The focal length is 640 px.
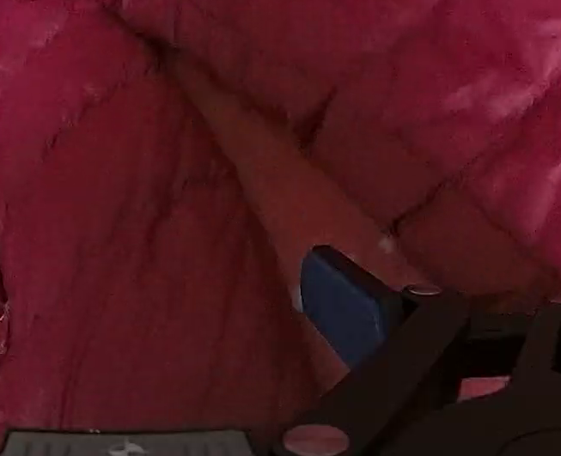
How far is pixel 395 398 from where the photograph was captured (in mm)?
74

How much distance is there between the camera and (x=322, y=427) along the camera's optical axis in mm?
68

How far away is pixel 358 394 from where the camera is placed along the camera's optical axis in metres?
0.075

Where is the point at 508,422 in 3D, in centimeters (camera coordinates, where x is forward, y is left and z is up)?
(6.6, -2.5, -2.2)

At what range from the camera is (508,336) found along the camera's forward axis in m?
0.092

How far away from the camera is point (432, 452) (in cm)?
6.2

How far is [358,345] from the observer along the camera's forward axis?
4.45 inches

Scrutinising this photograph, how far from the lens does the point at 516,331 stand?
0.093m

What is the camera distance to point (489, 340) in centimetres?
9.2

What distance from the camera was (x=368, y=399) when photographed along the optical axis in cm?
7.4

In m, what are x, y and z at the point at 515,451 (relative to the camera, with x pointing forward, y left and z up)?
(0.061, -0.025, -0.023)
